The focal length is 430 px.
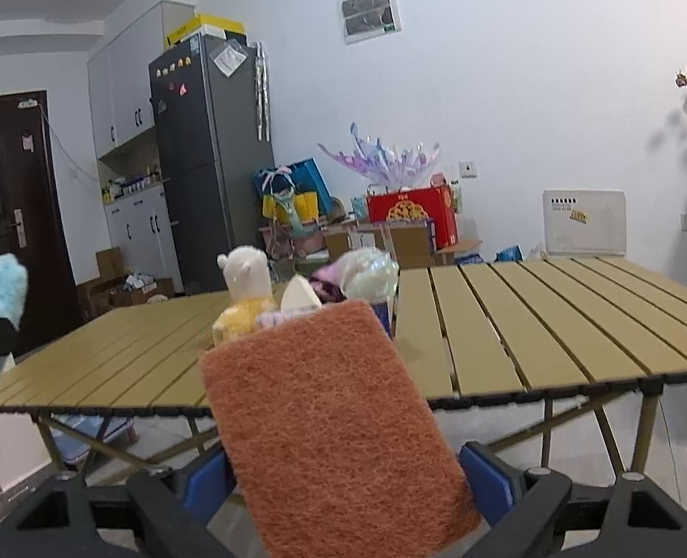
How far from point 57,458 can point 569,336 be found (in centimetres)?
73.5

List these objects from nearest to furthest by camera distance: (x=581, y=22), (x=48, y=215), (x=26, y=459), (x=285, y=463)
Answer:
(x=285, y=463), (x=26, y=459), (x=581, y=22), (x=48, y=215)

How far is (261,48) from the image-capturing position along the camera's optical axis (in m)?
2.67

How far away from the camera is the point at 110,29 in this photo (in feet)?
9.72

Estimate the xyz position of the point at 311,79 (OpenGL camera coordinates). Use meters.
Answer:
(-0.209, 1.297, -2.566)

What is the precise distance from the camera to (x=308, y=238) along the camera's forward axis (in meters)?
2.48

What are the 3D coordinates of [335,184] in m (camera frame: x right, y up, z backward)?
(-0.047, 0.577, -2.592)

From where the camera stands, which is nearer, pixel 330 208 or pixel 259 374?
pixel 259 374

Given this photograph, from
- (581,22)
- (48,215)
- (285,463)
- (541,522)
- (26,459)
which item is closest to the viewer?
(541,522)

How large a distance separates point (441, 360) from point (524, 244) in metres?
1.98

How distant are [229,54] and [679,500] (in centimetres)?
302.2

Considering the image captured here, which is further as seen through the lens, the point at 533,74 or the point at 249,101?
the point at 249,101

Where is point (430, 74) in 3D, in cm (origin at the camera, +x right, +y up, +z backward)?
(47.6, 116.9, -220.1)

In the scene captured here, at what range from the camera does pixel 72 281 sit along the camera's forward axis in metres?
3.22

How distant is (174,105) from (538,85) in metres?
2.11

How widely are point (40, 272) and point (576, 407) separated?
12.450 ft

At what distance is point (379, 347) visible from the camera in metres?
0.14

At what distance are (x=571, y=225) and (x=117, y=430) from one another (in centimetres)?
223.3

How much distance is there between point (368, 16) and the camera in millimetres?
2268

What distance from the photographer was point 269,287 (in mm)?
535

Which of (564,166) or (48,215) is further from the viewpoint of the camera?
(48,215)

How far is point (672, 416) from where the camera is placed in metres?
0.95

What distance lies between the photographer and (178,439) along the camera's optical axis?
1.29 metres
